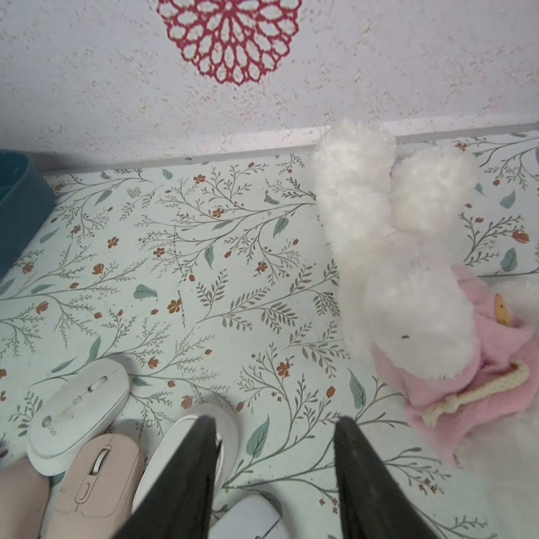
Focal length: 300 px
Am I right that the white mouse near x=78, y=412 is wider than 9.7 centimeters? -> no
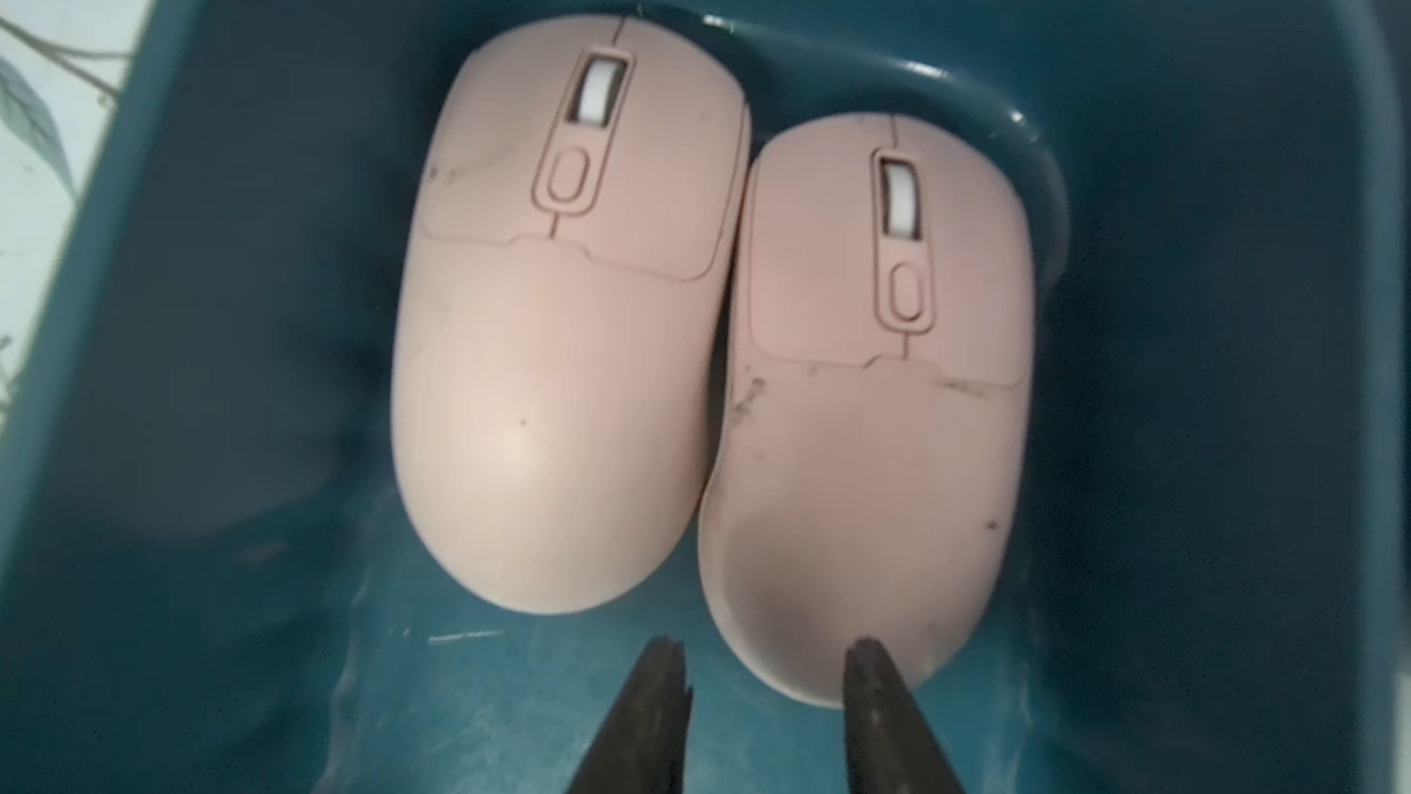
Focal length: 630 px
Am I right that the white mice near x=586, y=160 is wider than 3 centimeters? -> yes
